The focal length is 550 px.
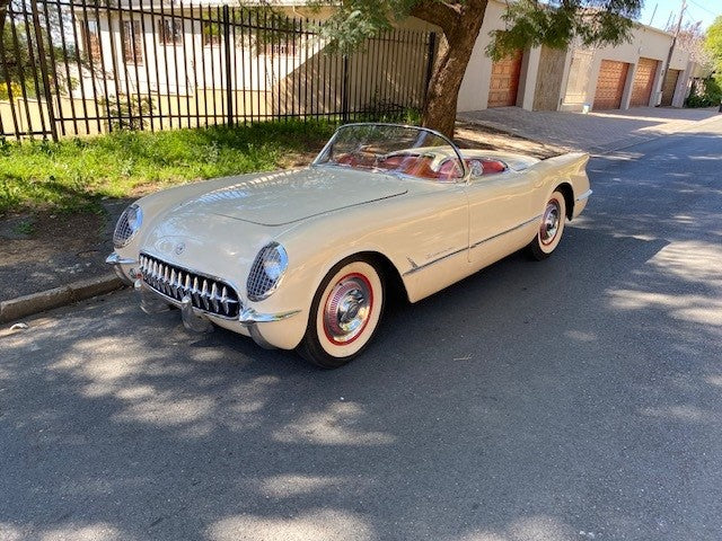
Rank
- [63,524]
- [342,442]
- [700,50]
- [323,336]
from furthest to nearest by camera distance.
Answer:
[700,50] → [323,336] → [342,442] → [63,524]

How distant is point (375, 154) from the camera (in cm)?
434

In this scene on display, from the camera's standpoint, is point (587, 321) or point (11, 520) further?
point (587, 321)

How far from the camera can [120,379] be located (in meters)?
3.24

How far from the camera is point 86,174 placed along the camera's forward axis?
273 inches

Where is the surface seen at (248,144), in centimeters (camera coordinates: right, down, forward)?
(-189, -212, 934)

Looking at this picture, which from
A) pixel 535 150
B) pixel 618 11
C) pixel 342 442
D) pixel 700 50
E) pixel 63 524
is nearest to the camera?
pixel 63 524

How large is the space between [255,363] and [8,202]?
13.7 feet

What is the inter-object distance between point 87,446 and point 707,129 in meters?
24.6

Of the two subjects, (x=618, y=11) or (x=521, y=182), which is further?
(x=618, y=11)

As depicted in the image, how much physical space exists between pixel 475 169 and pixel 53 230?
4.10m

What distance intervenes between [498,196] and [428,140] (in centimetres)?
70

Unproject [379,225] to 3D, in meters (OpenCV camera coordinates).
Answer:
(0.11, -0.27, 3.32)

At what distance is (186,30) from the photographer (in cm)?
1595

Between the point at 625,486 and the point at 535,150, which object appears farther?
the point at 535,150

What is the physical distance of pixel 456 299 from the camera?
4.46 metres

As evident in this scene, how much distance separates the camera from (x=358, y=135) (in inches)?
178

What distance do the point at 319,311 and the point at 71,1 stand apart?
736 centimetres

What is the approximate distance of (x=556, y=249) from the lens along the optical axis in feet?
18.9

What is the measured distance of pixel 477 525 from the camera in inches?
88.4

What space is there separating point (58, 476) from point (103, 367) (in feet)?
3.20

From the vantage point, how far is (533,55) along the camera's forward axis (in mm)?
20656

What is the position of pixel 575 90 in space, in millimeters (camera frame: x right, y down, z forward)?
(9417, -7884, 24297)
